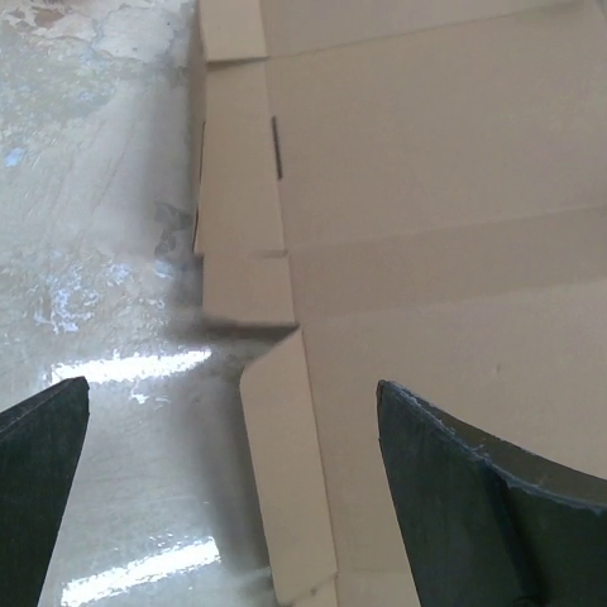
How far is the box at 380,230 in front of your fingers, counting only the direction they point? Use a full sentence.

In the pointing direction, the distance still to close between the jaws and the box at 380,230 is 0.172 m.

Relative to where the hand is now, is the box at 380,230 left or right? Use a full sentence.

The lateral correction needed for the box at 380,230 is to the right.

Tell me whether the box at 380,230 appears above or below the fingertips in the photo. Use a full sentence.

In the photo, the box at 380,230 is above the fingertips.

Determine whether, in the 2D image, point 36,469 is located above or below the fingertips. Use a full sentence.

Point 36,469 appears below the fingertips in the 2D image.

